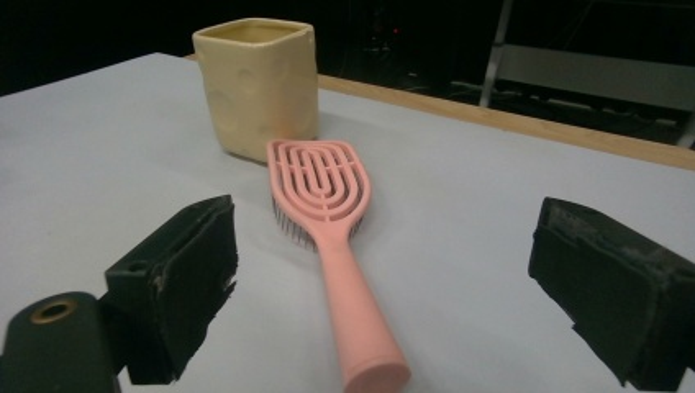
How far is point 297,108 from me, looking through this camera? -> Approximately 318 mm
Let me know the depth of point 567,372. -> Approximately 180 mm
Depth estimate for point 526,164, please. -> Approximately 334 mm
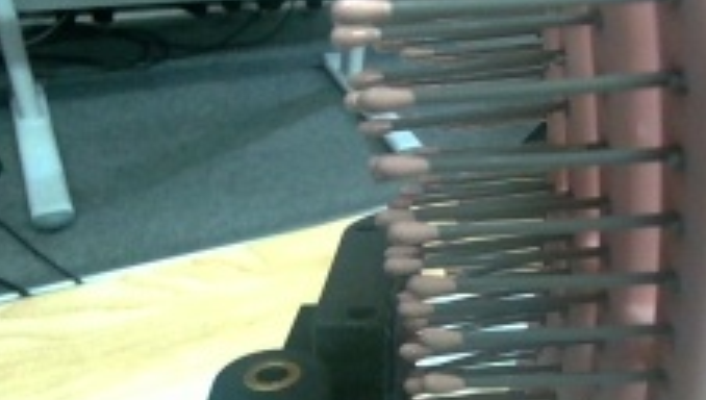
How far is point 182,264 from me, looking through this camera? -> Approximately 377 mm
Let me know the depth of point 229,160. -> Approximately 1533 mm
Depth estimate for point 691,29, please. -> Approximately 50 mm
